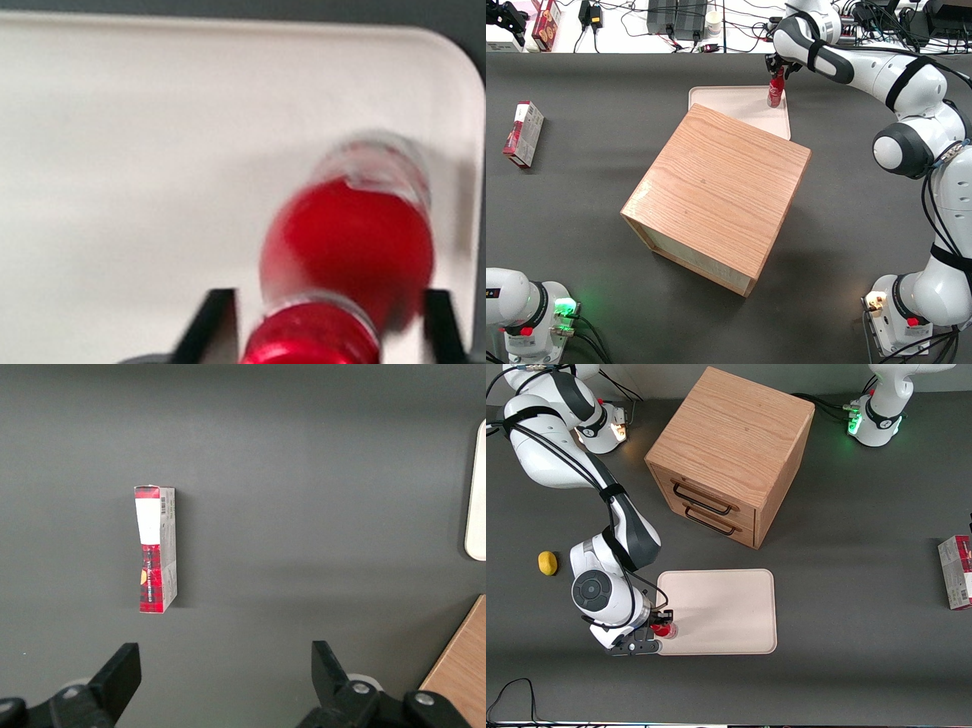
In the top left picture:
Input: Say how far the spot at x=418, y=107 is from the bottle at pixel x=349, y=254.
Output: approx. 12.8 centimetres
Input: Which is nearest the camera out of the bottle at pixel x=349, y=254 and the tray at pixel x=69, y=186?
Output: the bottle
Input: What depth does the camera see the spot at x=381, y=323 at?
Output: approx. 16.8 centimetres
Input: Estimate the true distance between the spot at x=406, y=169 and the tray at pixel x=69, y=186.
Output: approx. 16.2 centimetres
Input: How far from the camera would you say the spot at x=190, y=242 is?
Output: approx. 31.6 centimetres
